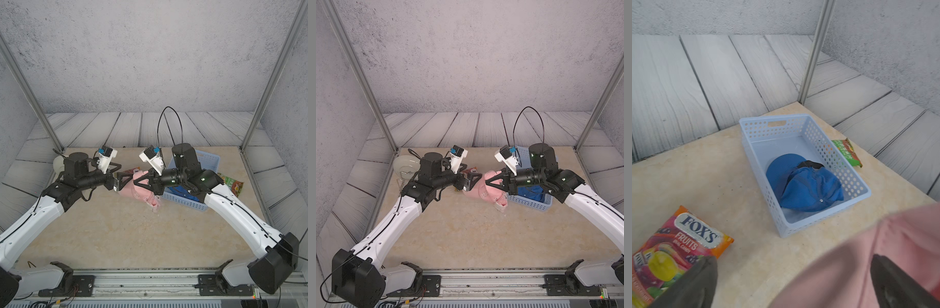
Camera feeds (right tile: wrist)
Prompt: The blue baseball cap at column 805, row 186 within 0.2 m of the fingers' ends?
Response: No.

